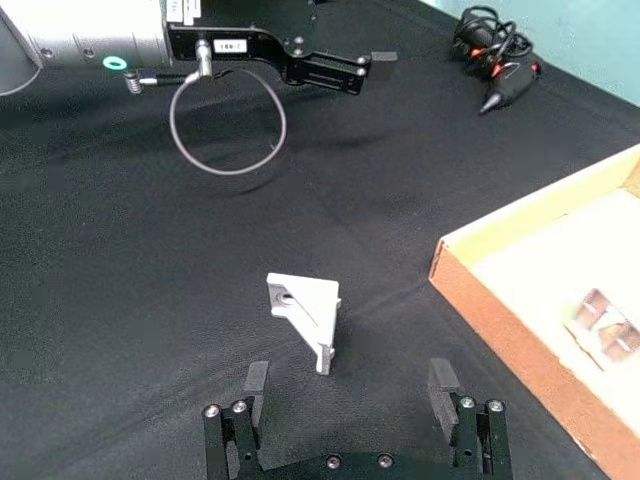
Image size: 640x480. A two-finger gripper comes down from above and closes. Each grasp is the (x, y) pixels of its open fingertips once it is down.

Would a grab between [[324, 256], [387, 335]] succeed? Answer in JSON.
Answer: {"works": false, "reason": "slips"}

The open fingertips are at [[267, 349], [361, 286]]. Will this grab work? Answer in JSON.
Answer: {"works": true}

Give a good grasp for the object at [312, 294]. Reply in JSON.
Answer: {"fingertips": [[285, 340], [349, 298]]}

